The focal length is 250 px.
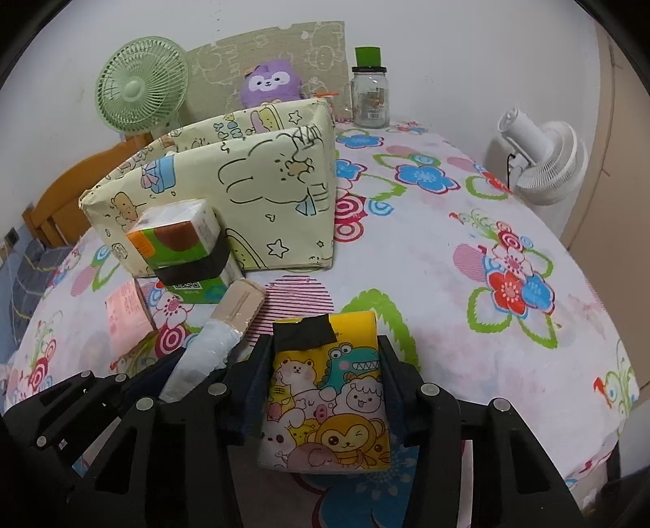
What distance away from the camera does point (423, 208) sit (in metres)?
0.219

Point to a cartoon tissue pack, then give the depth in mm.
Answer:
[325, 398], 91 mm

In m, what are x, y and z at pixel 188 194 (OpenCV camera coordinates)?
(-0.078, -0.049, 0.125)

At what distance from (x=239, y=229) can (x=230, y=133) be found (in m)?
0.158

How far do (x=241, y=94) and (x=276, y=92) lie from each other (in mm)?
94

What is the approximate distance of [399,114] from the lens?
1.758ft

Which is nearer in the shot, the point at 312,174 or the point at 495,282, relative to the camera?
the point at 312,174

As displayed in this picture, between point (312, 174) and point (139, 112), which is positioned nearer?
point (312, 174)

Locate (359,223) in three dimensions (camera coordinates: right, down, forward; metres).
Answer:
(0.031, -0.047, 0.209)

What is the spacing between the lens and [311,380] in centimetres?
9.8

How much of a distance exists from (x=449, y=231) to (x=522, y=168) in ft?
1.881

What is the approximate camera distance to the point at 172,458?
0.182ft

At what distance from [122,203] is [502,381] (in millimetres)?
258

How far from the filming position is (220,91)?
0.462m

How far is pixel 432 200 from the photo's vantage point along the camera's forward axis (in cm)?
22.8

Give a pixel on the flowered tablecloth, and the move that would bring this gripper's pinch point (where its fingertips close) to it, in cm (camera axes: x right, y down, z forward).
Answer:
(467, 252), offset (11.3, -5.7, 4.4)

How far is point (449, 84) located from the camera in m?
0.457

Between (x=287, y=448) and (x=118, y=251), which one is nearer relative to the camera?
(x=287, y=448)

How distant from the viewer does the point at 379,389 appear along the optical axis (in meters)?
0.090
